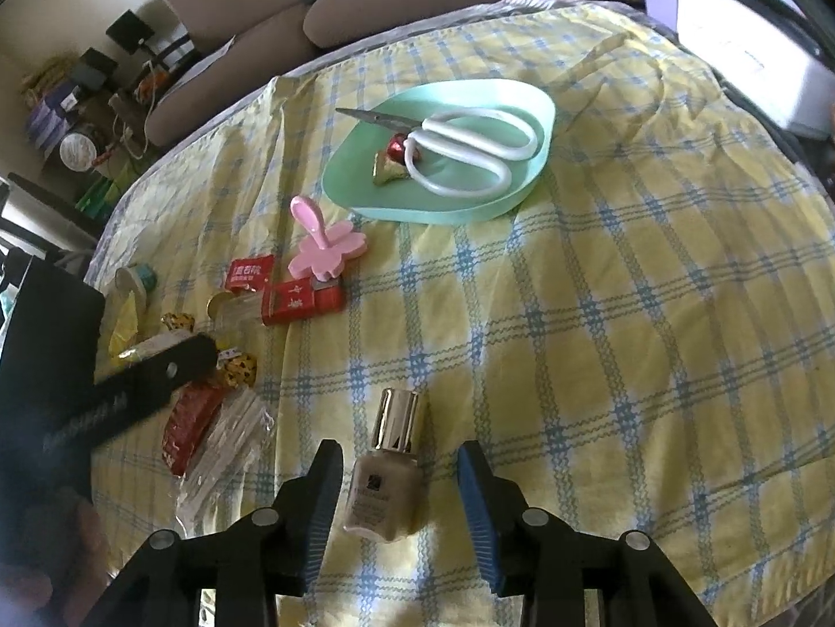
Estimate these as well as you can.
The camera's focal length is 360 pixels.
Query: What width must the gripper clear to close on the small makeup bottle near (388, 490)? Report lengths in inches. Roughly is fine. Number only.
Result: 1
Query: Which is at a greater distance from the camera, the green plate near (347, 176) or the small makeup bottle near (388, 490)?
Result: green plate
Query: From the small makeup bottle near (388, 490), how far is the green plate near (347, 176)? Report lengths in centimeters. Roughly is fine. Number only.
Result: 18
